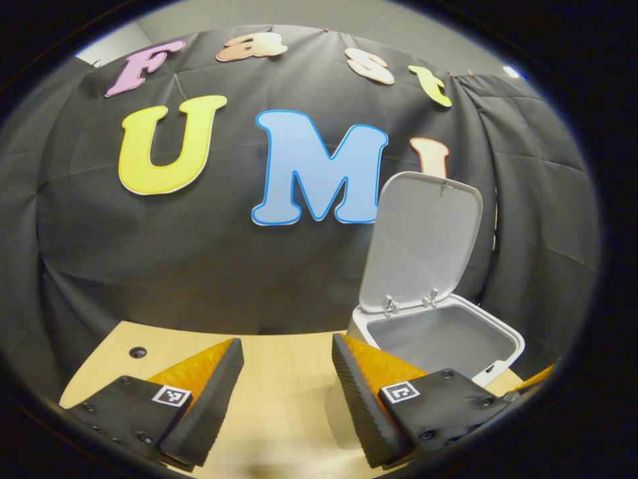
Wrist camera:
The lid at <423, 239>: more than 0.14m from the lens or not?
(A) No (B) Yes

B

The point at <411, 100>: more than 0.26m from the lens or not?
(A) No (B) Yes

B

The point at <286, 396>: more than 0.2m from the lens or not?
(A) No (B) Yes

B

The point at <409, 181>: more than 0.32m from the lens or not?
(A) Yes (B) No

B

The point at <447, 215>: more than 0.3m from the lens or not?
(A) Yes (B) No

B

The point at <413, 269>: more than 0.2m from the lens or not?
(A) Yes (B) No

A

